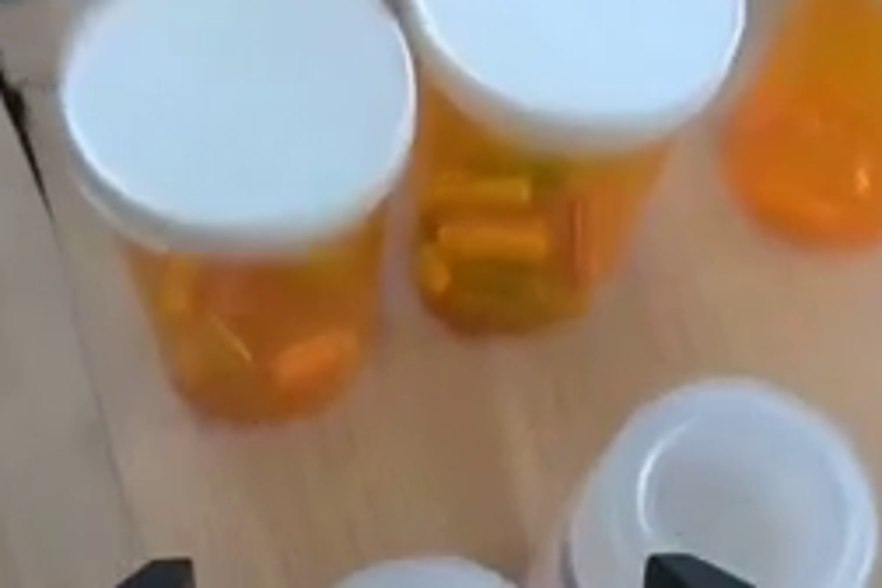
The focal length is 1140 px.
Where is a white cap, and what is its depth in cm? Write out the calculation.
Location: (232, 78)
Edges: (61, 96), (411, 96)
Size in pixels = 411 − 61 = 350 px
True size ≈ 4.4 cm
Depth = focal length × true size / size in pixels = 1140 × 4.4 / 350 = 14.3 cm
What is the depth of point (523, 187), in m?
0.161
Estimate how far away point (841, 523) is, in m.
0.129
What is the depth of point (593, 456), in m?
0.193
